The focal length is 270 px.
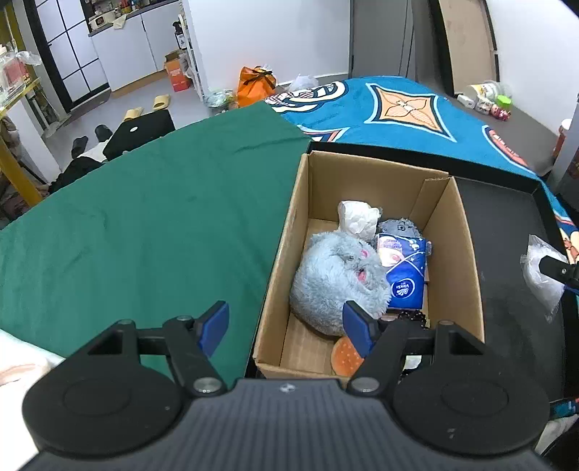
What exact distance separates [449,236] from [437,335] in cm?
16.4

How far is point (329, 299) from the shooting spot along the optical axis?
0.181 meters

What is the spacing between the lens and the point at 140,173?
0.413m

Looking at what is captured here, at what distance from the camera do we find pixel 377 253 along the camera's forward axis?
231 millimetres

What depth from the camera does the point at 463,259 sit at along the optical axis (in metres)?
0.177

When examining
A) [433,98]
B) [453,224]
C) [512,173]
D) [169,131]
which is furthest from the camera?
[169,131]

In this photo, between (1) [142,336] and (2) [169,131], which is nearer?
(1) [142,336]

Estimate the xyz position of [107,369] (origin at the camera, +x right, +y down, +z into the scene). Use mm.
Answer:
(-49, 35, 56)

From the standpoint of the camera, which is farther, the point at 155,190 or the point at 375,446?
the point at 155,190

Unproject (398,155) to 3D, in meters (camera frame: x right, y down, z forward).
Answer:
(0.156, -0.118, 0.338)

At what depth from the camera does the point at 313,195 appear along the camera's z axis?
0.898 ft

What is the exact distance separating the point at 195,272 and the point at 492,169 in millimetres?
429

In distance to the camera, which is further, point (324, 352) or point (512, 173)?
point (512, 173)

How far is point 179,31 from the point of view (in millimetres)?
1083

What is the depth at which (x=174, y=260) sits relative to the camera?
1.002 feet

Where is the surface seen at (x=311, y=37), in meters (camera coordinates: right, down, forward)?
(0.136, -1.094, 1.142)

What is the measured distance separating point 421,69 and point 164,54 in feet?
6.967

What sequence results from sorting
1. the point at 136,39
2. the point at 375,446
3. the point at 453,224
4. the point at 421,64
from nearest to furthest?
the point at 375,446, the point at 453,224, the point at 421,64, the point at 136,39

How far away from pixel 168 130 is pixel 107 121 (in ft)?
3.708

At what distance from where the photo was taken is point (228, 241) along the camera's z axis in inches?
12.35

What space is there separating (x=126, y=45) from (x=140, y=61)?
211 mm

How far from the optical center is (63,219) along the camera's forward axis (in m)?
0.376

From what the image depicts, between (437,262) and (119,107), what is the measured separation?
7.604 ft
